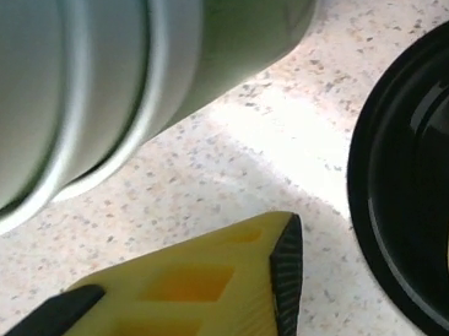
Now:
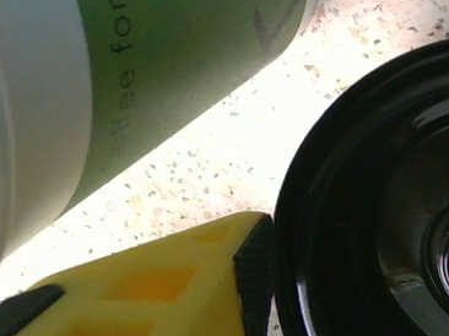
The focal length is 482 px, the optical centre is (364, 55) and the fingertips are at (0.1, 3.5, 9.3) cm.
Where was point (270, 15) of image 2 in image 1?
[293, 10]
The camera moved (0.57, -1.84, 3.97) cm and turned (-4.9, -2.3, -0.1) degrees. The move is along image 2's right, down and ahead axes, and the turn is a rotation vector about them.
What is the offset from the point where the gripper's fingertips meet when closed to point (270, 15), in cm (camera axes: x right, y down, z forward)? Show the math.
Match in image 1: (293, 10)
Lens distortion: small
Corrected for the turn = (293, 10) rotated by (4.9, 2.3, 0.1) degrees = (312, -32)
Disparity in y = -32 - 15 = -47 px
Pixels from centre = -32 - 55 = -87 px
Depth = (focal length × move down - pixels from centre × move ahead) / disparity = (482 × (-1.84) - (-87) × 3.97) / (-47) = (-886.88 - (-345.39)) / (-47) = -541.49 / (-47) = 11.5 cm
Right of the camera = (x - centre x) × depth / focal length = (270 - 364) × 11.5 / 482 = -2.2 cm
Down from the camera = (y - centre y) × depth / focal length = (15 - 55) × 11.5 / 482 = -1.0 cm
Offset = (right, down, depth) - fingertips = (-2.2, -1.0, 11.5) - (0.1, 3.5, 9.3) = (-2.3, -4.5, 2.2) cm
If I closed now, would that point be between the fingertips? no
